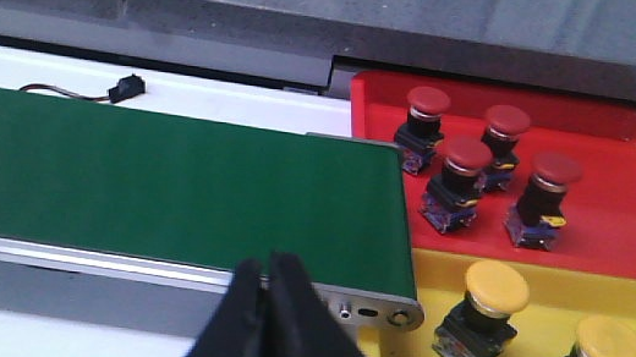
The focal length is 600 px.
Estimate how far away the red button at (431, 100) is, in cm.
51.4
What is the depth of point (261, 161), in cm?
45.0
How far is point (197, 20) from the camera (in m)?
0.619
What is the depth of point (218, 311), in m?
0.092
